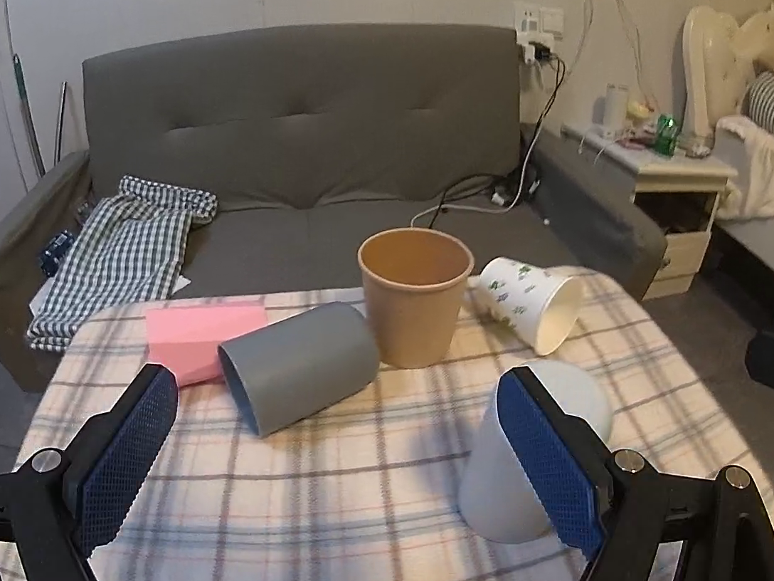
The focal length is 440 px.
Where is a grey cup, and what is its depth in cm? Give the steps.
Location: (306, 362)
Edges: (283, 320), (321, 409)
Size in pixels = sqrt((321 - 283)^2 + (409 - 320)^2) = 97 px
Real size: about 6.8 cm
Distance from the camera = focal length * real size / size in pixels = 440 * 6.8 / 97 = 30.8 cm
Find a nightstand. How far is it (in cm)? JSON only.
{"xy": [701, 179], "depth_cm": 91.2}
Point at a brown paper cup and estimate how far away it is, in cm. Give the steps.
Location: (413, 272)
Edges: (410, 228), (432, 363)
Size in pixels = sqrt((432 - 410)^2 + (363 - 228)^2) = 137 px
Real size: about 11.6 cm
Distance from the camera = focal length * real size / size in pixels = 440 * 11.6 / 137 = 37.3 cm
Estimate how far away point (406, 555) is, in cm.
21.0
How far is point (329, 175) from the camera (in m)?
1.091
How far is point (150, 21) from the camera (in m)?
0.996
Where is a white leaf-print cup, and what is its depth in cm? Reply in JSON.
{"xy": [536, 301], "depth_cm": 32.9}
